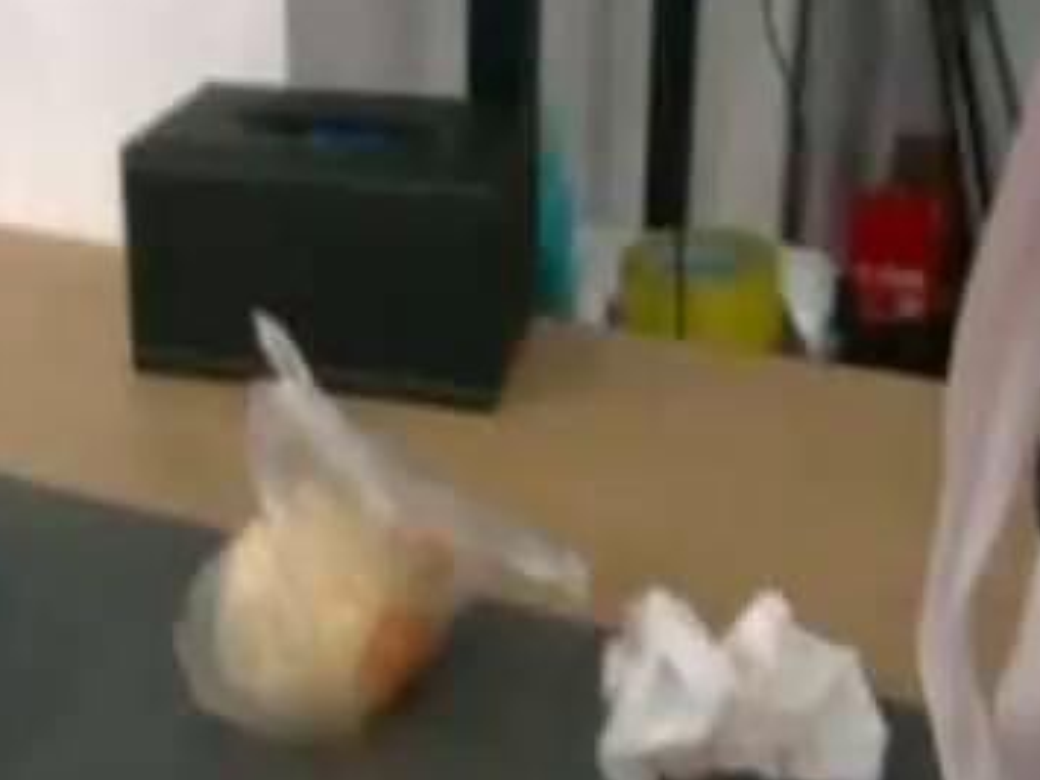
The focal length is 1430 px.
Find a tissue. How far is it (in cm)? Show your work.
Position in the image: (742, 690)
Edge pixels: (602, 696), (874, 696)
Size in the image = 874 - 602 = 272 px
Real size ≈ 9.2 cm
Depth = focal length · real size / size in the image = 1430 · 9.2 / 272 = 48.4 cm
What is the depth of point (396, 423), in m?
0.721
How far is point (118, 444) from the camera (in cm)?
71.6
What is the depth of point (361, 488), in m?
0.508
